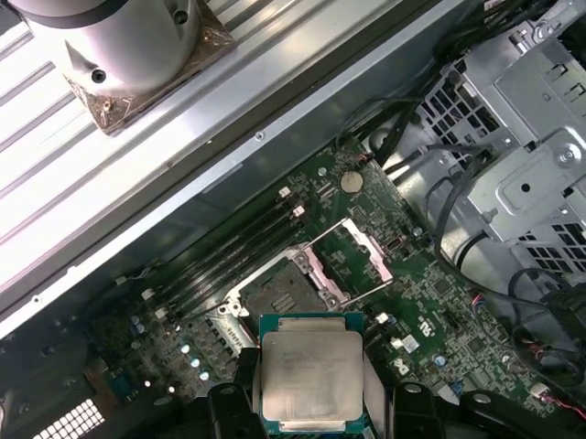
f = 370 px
How far back from the lens is the cpu cover @ <322, 275>?
31.4 centimeters.
How far back from the lens is the spot at <87, 190>?
36.1 centimeters.
How far back from the lens is the spot at <70, 275>?
18.0 centimeters.
How far back from the lens is the spot at <205, 45>?
35.3 centimeters.
How far back from the lens is the spot at <287, 338>?
15.4 centimeters.
How far back from the lens is the spot at <120, 357>?
32.0 centimeters.
Report the depth value at the spot at <28, 185>.
36.3 centimeters.
